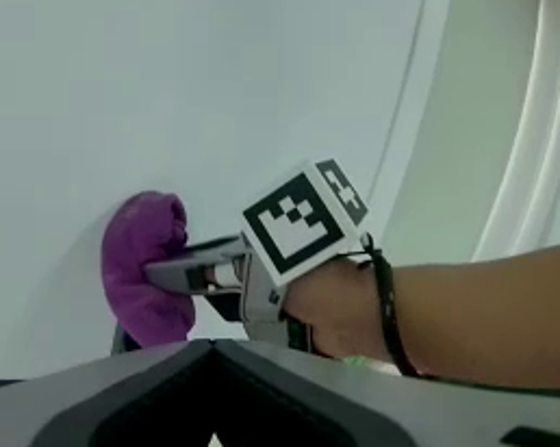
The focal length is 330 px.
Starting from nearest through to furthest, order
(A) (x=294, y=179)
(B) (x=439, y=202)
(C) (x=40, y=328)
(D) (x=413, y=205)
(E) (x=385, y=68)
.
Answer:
(A) (x=294, y=179) < (C) (x=40, y=328) < (E) (x=385, y=68) < (D) (x=413, y=205) < (B) (x=439, y=202)

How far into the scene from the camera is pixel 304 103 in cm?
42.3

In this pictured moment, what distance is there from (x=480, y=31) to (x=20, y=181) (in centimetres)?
159.8

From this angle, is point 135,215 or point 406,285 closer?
point 406,285

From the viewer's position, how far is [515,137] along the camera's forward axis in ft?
5.971

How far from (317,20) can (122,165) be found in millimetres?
311

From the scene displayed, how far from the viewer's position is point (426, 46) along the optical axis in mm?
557

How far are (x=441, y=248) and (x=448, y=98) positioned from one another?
31.38 inches

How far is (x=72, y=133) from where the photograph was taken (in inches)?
10.23

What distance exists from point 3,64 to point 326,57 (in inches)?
15.20

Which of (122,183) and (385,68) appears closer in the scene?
(122,183)

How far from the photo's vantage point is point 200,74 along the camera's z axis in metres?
0.318

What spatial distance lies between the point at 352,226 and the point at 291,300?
0.071m

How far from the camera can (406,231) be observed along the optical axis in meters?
1.325

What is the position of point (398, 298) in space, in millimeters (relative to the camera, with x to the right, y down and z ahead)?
(86, 55, 239)

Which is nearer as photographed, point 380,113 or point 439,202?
point 380,113

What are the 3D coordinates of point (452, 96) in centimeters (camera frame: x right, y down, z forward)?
(66.8, -45.8, 115.4)

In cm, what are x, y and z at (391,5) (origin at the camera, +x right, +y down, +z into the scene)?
(19.5, -34.4, 46.4)

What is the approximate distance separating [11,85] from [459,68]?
137.2cm

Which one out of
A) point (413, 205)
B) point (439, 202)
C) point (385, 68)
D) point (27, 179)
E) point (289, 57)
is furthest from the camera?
point (439, 202)

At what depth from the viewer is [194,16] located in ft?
0.944

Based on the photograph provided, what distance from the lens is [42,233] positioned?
27.5 centimetres

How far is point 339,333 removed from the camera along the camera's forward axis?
25.0 cm
